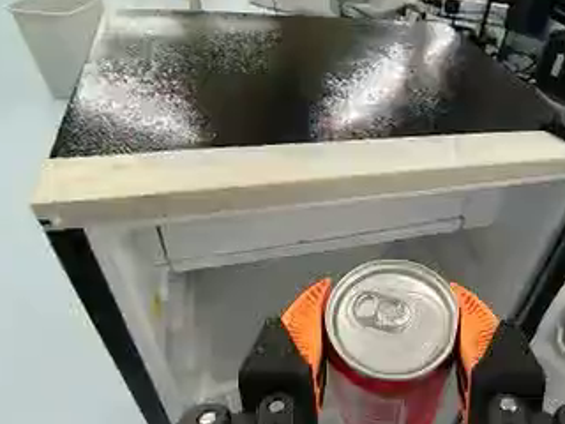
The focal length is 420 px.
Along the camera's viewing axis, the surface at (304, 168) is 32.1 cm out.
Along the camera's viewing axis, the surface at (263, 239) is 39.9 cm out.
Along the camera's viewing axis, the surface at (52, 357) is 114.2 cm out.
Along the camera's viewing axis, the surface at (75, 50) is 200.6 cm out.
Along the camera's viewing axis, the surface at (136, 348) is 41.9 cm out.
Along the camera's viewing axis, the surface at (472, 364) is 12.9 cm out.
